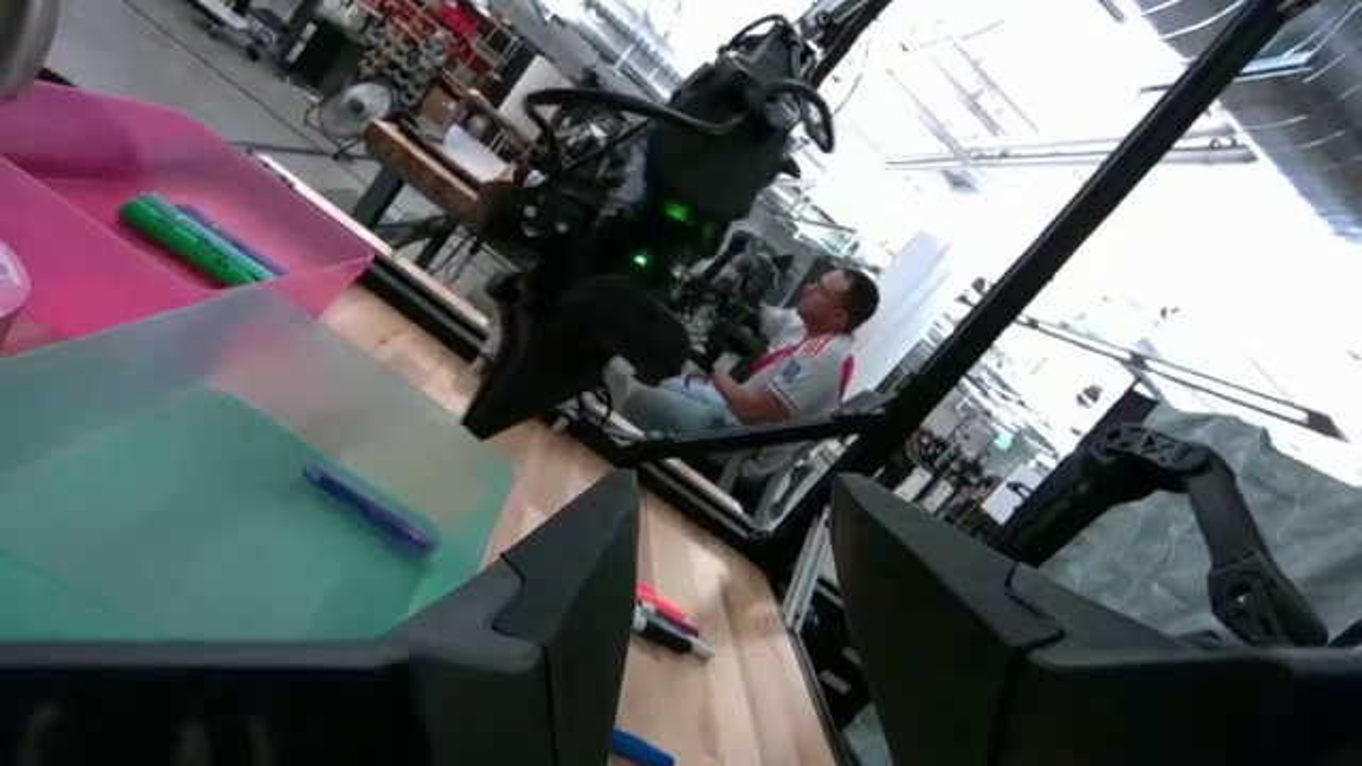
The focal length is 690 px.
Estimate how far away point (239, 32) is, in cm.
506.2
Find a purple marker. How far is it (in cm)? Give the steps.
Location: (413, 541)
Edges: (305, 466), (429, 552)
Span in pixels = sqrt((429 - 305)^2 + (552 - 466)^2) = 151 px
Actual span ≈ 8.8 cm
Distance = focal length * actual span / span in pixels = 690 * 8.8 / 151 = 40.2 cm
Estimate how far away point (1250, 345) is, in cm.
373.8
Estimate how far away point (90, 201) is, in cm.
47.9
